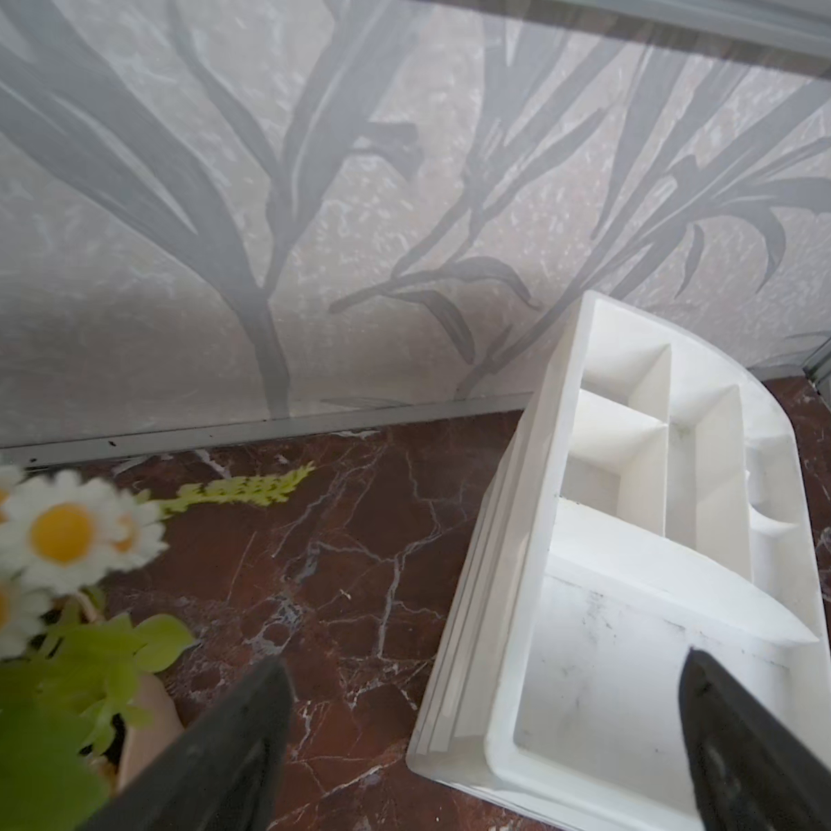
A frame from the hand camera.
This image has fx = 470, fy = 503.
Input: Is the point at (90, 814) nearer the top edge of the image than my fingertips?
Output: No.
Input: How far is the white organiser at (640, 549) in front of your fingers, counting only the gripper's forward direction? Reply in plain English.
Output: The approach depth from the fingertips to the white organiser at (640, 549) is about 10.5 centimeters.
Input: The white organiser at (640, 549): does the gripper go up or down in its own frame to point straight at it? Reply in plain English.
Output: In gripper coordinates, the vertical direction toward the white organiser at (640, 549) is down.
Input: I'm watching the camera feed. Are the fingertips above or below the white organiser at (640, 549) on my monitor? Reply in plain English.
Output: The fingertips appear below the white organiser at (640, 549) in the photo.
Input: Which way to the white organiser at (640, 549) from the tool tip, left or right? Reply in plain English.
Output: To bring the tool in line with the white organiser at (640, 549), nudge it right.
